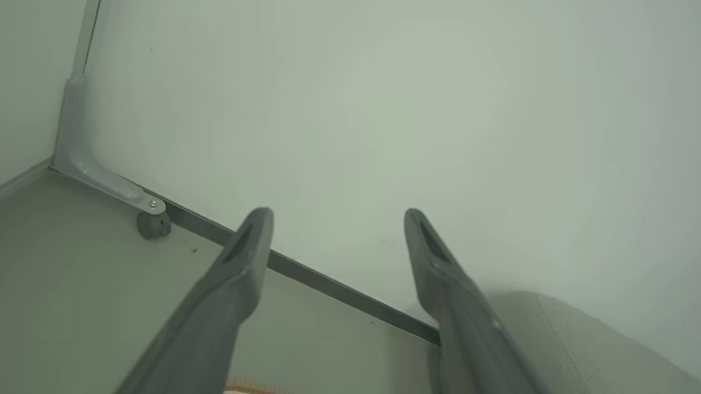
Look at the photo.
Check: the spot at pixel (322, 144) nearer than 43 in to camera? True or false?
true
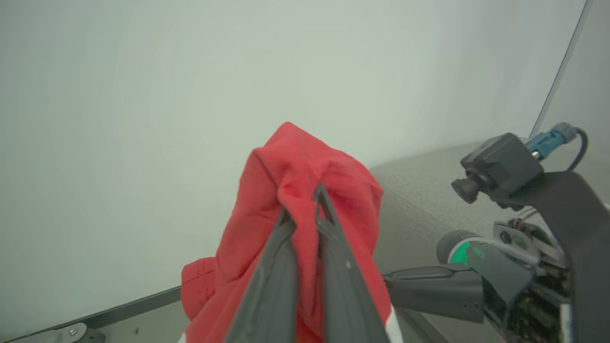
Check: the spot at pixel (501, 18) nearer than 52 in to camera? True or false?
true
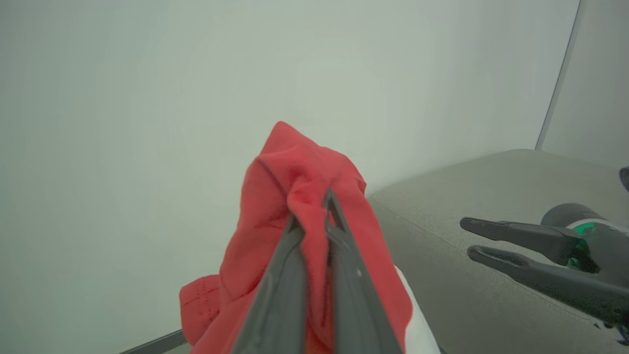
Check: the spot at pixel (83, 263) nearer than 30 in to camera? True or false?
true
